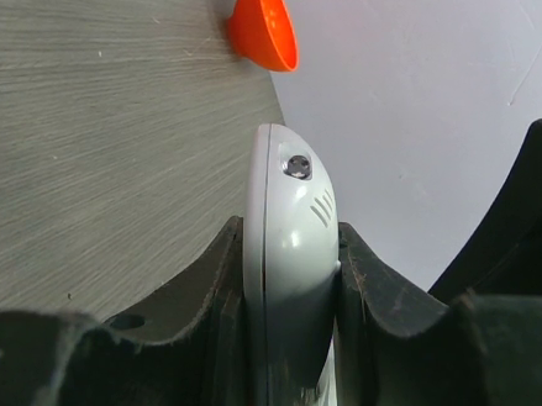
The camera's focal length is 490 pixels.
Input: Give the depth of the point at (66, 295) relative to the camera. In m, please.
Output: 0.254
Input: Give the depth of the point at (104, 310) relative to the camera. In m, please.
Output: 0.277
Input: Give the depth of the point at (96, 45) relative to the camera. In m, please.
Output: 0.318
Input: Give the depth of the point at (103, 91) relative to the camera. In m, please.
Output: 0.315
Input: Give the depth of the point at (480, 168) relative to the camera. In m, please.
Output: 0.674
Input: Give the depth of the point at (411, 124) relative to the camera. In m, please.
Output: 0.675
